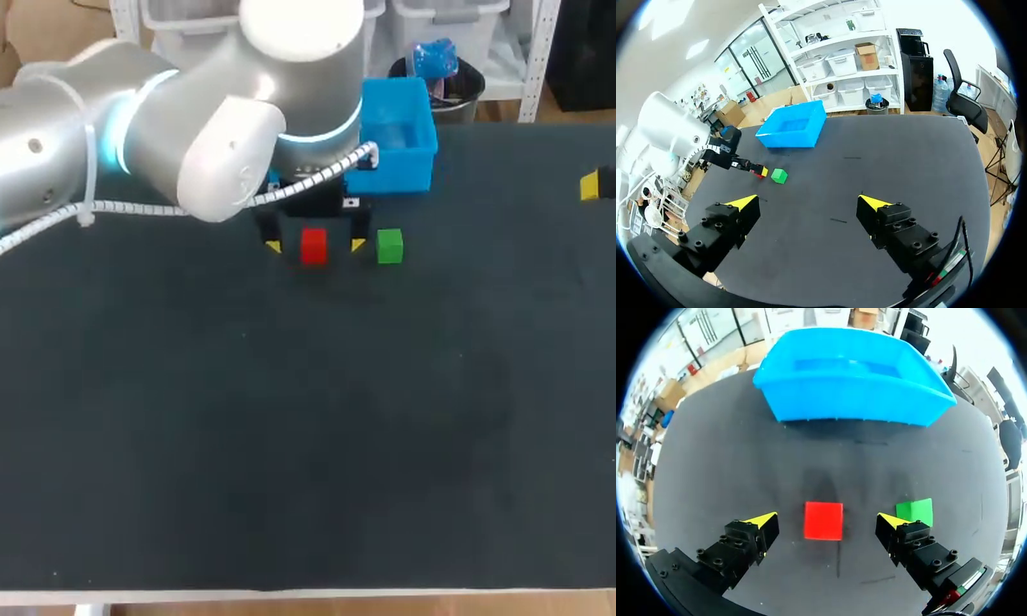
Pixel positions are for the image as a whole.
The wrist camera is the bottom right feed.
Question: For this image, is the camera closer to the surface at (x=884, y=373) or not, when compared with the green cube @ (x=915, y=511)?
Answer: No

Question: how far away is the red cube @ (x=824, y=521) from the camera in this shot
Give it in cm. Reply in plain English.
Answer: The range from the camera to the red cube @ (x=824, y=521) is 9.9 centimetres.

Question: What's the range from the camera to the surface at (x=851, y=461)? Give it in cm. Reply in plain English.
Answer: The z-distance from the camera to the surface at (x=851, y=461) is 14.3 centimetres.

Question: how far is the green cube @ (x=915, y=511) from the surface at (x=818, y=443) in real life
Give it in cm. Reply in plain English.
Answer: The direct distance between the surface at (x=818, y=443) and the green cube @ (x=915, y=511) works out to 12.3 centimetres.

